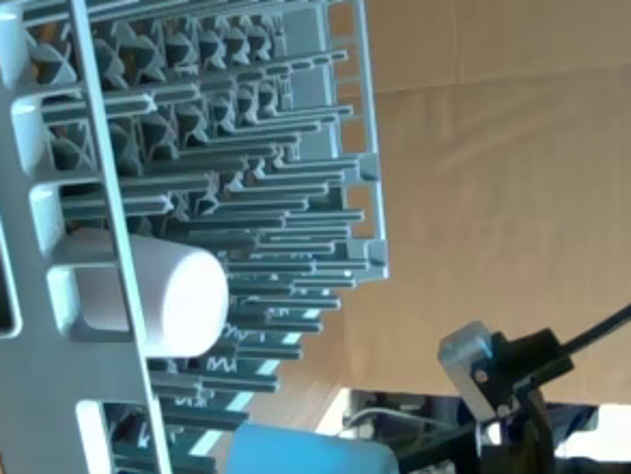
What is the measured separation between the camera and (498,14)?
842 mm

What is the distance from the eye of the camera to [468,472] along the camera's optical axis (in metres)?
0.392

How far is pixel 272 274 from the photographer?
65.0cm

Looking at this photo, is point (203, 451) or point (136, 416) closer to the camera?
point (136, 416)

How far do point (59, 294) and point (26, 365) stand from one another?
4.6 cm

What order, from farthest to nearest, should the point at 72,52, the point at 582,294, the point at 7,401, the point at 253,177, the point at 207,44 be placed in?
the point at 582,294 → the point at 253,177 → the point at 207,44 → the point at 7,401 → the point at 72,52

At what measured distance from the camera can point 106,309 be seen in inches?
12.75

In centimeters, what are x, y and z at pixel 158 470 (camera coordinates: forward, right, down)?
(33.5, -7.7, 11.5)

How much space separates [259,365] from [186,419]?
14.5 cm

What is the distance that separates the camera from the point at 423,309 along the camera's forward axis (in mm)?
961

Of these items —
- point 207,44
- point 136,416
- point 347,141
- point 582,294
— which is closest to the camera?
point 136,416

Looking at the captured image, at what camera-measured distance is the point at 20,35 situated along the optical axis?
29.4 cm

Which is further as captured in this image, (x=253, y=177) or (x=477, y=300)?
(x=477, y=300)

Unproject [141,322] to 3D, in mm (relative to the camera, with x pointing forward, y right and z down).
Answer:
(316, -81, 39)

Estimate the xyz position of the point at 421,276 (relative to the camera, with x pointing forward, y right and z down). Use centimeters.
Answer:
(95.0, 13.4, 5.3)

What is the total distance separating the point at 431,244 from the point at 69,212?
26.37 inches

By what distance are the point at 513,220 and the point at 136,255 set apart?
64.3cm

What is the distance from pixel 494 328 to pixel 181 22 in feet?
1.950

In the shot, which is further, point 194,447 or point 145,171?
point 194,447

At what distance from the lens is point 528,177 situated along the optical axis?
2.893ft

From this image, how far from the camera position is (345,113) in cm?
69.0

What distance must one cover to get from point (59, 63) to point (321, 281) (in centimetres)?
44.0

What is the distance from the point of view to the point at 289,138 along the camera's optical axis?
0.572 meters
